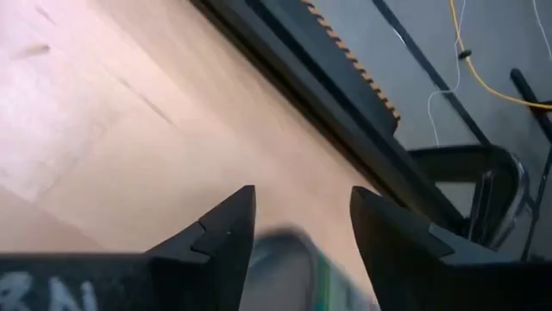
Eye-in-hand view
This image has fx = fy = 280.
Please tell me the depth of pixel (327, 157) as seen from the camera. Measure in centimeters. Approximately 15.2 cm.
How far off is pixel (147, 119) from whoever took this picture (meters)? Approximately 0.113 m.
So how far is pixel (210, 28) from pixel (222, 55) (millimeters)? Approximately 13 mm.
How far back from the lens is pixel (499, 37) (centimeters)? Approximately 199.3 cm.
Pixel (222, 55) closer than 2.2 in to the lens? Nope.
